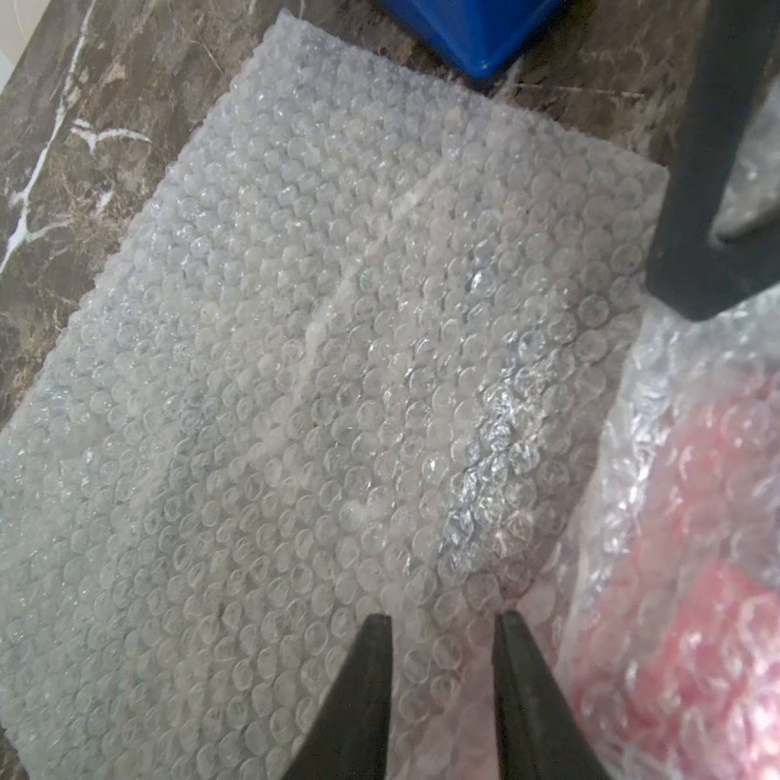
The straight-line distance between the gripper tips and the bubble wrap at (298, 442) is 9.5 centimetres.
